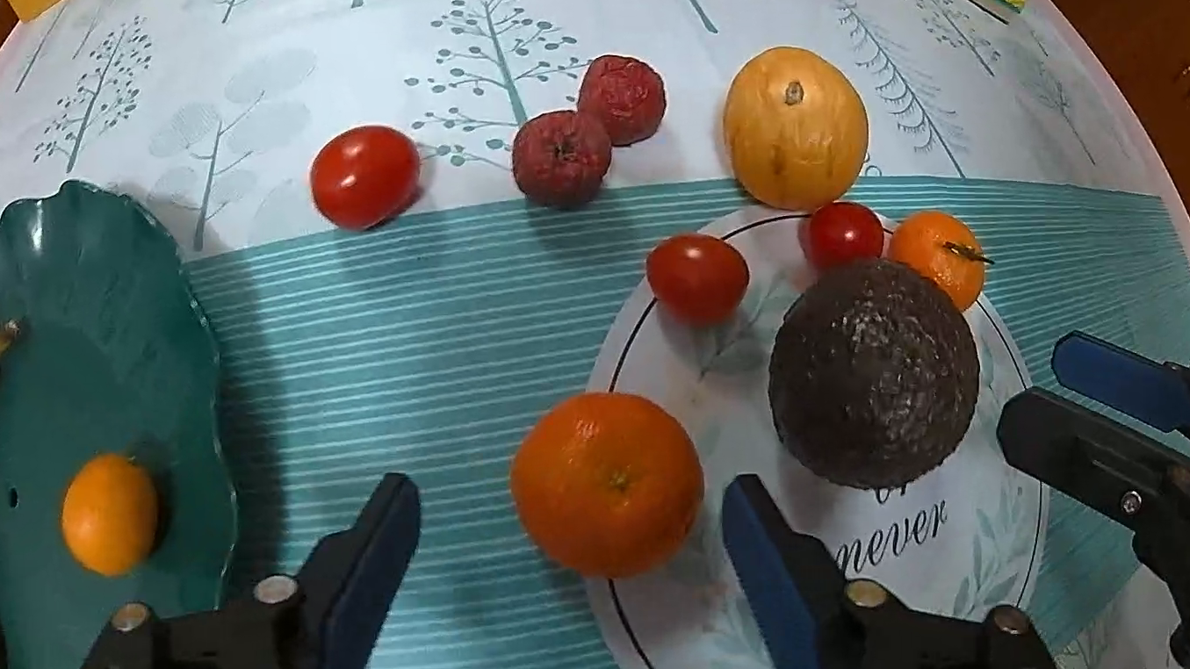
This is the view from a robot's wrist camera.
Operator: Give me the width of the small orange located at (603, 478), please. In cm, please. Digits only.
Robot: 4.4
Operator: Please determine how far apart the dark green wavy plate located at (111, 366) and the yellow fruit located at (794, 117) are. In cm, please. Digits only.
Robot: 23.9
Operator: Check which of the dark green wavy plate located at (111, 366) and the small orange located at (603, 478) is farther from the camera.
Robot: dark green wavy plate
